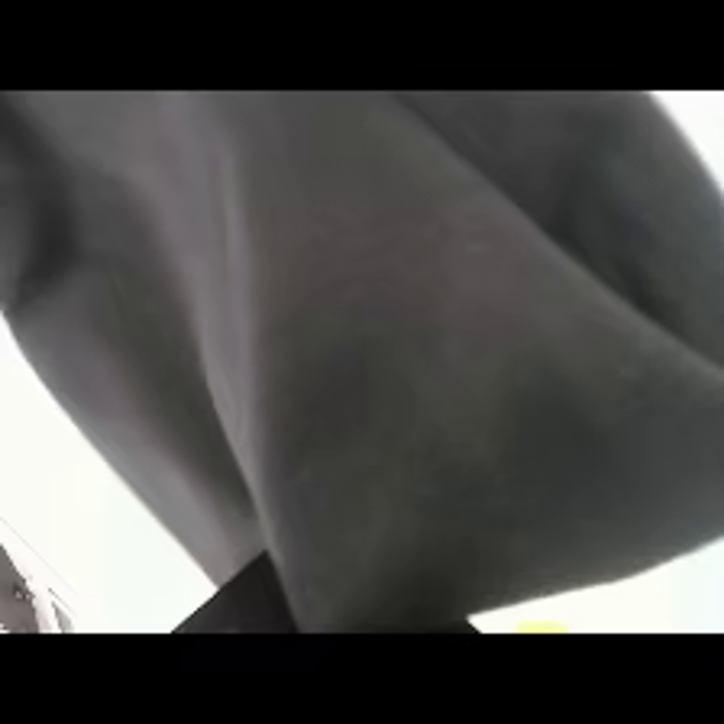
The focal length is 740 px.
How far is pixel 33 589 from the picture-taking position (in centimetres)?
56.8
